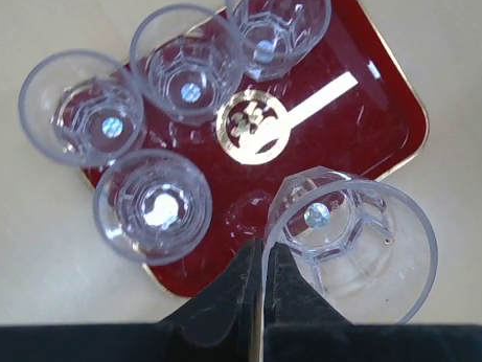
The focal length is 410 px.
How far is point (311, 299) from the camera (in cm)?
9.1
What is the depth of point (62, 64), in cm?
28.3
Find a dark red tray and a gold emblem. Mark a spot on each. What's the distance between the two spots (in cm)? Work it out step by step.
Dark red tray: at (346, 112), depth ~ 32.2 cm
Gold emblem: at (253, 131), depth ~ 30.8 cm
Difference across the image ~ 7.4 cm
Depth difference = 32.2 - 30.8 = 1.4 cm
Total distance = sqrt(difference across the image**2 + depth difference**2) = sqrt(7.4**2 + 1.4**2) = 7.5 cm
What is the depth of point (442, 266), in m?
0.338
